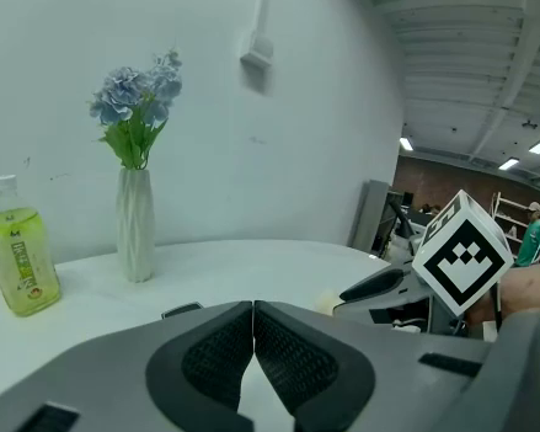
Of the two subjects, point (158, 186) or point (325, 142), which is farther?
point (325, 142)

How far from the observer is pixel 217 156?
49.1cm

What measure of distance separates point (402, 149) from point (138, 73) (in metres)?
5.58

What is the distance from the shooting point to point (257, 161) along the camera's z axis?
589mm

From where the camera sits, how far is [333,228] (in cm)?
110.0

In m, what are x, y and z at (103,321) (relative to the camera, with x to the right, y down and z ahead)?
(-0.245, 0.163, 0.194)

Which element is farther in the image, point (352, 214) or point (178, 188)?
point (352, 214)

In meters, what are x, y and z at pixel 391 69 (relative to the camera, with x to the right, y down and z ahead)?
(1.091, -1.253, 1.227)

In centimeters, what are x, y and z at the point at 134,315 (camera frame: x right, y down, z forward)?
(-20.8, 16.0, 22.8)

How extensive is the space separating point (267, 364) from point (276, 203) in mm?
628

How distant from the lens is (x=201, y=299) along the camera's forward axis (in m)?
0.31

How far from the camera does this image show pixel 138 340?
5.7 cm

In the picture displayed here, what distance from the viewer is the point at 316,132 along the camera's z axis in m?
0.75

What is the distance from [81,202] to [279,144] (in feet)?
1.99

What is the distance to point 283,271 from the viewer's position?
1.520ft

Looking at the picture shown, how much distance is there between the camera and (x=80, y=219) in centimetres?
29.7

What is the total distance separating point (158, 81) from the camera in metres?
0.15

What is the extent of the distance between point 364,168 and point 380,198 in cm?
23.3

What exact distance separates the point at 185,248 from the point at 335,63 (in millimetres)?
1007

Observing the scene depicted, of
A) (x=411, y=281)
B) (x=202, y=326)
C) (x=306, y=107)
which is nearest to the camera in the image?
(x=202, y=326)

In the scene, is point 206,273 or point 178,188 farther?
point 178,188

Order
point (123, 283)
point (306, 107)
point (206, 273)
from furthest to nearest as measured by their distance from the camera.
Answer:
point (306, 107), point (206, 273), point (123, 283)

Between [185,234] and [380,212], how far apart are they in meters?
1.21
